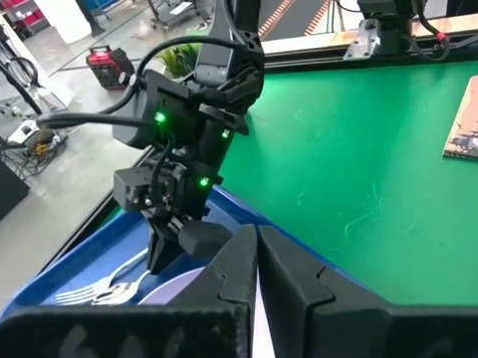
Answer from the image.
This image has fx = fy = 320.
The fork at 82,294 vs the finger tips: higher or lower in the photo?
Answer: Lower
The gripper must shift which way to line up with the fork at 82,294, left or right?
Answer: Left
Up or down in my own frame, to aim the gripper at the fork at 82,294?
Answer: Down
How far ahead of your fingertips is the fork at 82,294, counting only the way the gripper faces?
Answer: Approximately 26.4 centimetres
